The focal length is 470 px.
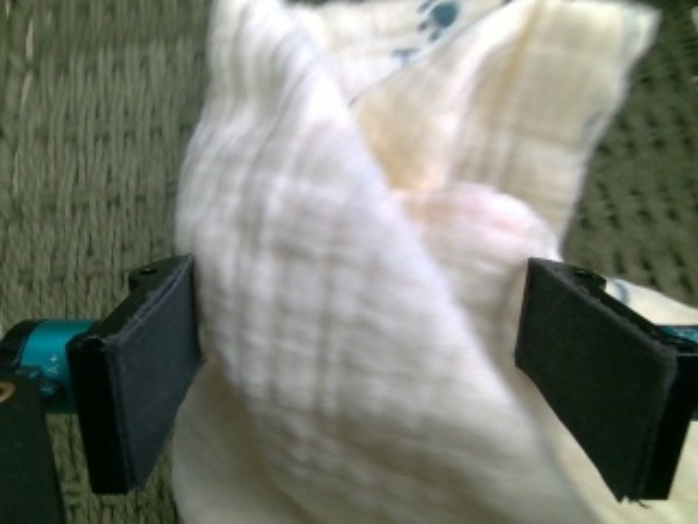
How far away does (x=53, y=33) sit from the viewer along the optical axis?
15.8 cm

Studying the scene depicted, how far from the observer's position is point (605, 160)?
0.164 metres

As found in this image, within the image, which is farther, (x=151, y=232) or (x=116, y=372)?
(x=151, y=232)

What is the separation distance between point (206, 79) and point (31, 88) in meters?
0.059

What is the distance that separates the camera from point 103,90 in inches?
6.01

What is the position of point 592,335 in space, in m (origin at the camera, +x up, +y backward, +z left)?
(-0.012, -0.082, -0.040)

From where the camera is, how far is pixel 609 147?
0.166 meters

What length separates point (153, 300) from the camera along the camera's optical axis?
7.9 cm

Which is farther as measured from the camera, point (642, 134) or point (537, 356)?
point (642, 134)

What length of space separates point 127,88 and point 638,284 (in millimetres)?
176

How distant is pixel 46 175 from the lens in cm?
14.0

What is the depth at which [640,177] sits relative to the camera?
0.536 feet

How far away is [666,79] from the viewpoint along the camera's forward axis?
17.8cm

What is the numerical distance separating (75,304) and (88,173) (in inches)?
1.68

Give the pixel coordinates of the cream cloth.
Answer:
(363, 271)

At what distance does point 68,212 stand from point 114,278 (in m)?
0.027

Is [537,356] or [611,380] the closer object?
[611,380]

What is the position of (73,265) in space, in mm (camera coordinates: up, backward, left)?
(-1, -132, 81)
